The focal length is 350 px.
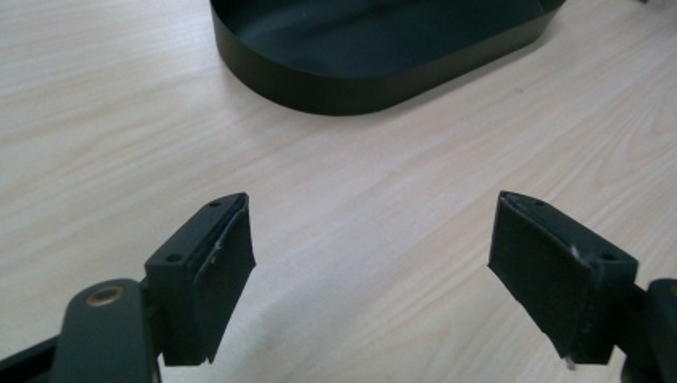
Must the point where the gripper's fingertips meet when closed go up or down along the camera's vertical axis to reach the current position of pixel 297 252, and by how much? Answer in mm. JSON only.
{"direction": "down", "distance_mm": 21}

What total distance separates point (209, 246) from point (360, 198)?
0.368 ft

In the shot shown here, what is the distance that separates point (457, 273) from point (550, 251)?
9.4 centimetres

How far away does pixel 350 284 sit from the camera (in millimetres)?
156

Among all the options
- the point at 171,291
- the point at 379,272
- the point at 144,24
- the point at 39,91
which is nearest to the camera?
the point at 171,291

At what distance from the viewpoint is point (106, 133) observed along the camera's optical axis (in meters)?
0.177

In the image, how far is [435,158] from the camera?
0.200 metres

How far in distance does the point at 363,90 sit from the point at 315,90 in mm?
26

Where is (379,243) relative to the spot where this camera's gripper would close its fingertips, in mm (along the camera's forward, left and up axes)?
(54, -10, -17)

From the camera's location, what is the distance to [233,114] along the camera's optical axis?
0.195 m

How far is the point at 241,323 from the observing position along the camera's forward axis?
14.1 cm

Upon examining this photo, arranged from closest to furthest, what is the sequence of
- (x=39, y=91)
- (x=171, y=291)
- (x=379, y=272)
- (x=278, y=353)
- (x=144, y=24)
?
(x=171, y=291) < (x=278, y=353) < (x=379, y=272) < (x=39, y=91) < (x=144, y=24)

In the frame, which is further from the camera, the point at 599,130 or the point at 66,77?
the point at 599,130

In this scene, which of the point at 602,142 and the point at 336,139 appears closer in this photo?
the point at 336,139

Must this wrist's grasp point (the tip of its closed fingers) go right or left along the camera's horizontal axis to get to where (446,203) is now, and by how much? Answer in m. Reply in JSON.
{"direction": "right", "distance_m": 0.048}

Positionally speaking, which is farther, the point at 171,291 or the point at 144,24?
the point at 144,24

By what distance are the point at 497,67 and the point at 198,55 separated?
207 mm

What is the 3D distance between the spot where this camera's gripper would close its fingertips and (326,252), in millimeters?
55

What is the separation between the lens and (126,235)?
0.152 metres

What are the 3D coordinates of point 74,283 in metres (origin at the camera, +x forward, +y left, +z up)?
(0.139, 0.107, -0.037)

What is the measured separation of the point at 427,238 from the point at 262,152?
0.316 feet

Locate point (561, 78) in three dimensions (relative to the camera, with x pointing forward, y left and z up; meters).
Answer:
(0.258, -0.167, 0.085)

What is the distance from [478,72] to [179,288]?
24.6cm

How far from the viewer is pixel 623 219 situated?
0.648ft

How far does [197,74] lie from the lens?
206 mm

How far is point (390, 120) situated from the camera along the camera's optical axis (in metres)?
0.210

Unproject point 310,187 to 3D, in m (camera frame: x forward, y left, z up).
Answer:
(0.178, 0.014, 0.002)
